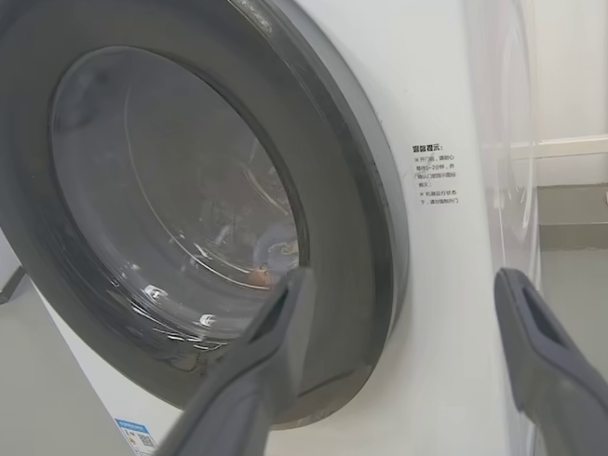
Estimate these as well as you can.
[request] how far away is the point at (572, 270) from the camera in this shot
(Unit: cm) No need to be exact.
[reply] 93 cm
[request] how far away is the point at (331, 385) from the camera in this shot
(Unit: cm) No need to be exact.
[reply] 39 cm
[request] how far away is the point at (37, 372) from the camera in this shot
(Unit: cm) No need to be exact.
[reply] 117 cm
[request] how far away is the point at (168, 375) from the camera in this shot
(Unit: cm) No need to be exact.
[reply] 52 cm
